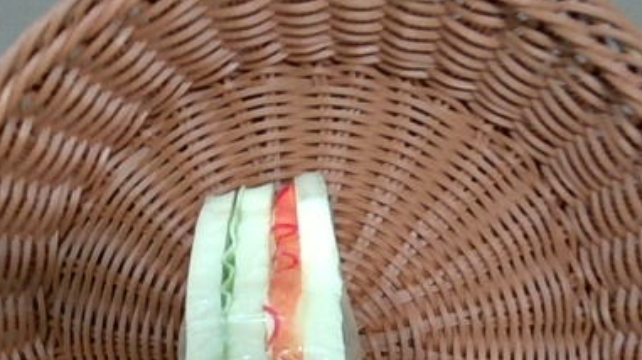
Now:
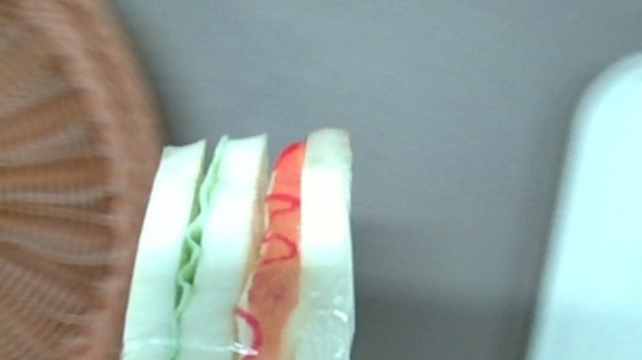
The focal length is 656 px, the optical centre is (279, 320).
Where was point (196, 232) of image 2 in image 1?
moved
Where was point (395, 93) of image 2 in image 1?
out of view
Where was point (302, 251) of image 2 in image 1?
moved
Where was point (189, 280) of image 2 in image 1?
moved
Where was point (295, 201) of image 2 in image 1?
moved
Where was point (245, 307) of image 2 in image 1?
moved
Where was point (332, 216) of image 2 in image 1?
moved
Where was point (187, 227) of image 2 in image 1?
moved
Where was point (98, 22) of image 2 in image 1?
out of view
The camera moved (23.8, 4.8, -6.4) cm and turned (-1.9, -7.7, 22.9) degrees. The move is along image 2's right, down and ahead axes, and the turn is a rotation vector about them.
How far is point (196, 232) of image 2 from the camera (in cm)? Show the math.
Same point in image 1: it moved, so can't triangulate
Depth ≈ 14.6 cm
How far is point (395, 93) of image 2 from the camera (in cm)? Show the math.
Same point in image 1: out of view, so can't triangulate
Depth ≈ 30.0 cm
